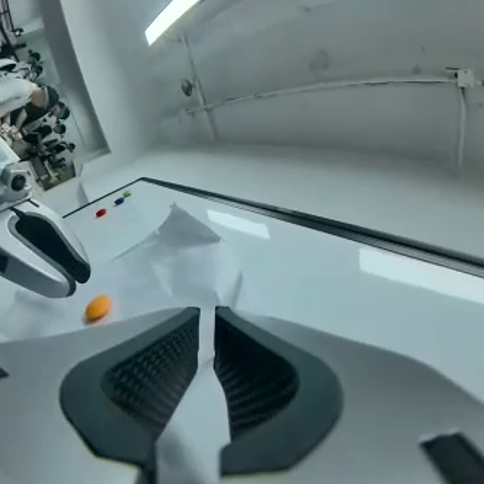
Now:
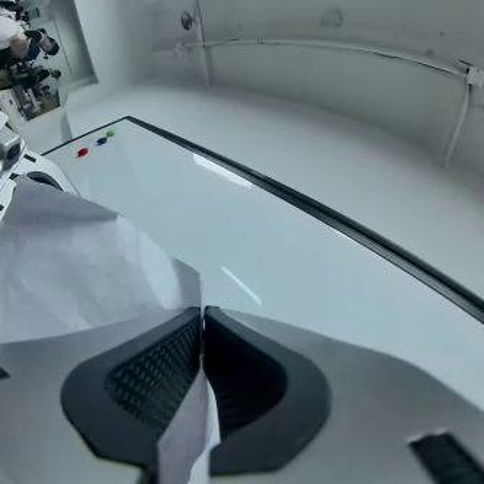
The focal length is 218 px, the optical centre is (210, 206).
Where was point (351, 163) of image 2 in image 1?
[366, 194]
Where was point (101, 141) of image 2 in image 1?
[118, 202]
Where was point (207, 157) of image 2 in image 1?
[222, 202]
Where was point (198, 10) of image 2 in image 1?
[196, 76]
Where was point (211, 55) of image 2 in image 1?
[213, 117]
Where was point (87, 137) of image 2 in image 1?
[104, 199]
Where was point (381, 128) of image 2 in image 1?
[388, 154]
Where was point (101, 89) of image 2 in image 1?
[114, 158]
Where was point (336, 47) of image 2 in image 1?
[328, 87]
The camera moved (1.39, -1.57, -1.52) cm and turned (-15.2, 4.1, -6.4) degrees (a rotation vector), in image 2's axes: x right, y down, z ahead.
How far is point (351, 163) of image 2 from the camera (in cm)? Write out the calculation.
Same point in image 1: (366, 194)
Lens distortion: too large to triangulate
Estimated depth ≈ 96.5 cm
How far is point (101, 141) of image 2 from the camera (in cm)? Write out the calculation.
Same point in image 1: (118, 202)
Lens distortion: too large to triangulate
Estimated depth ≈ 54.0 cm
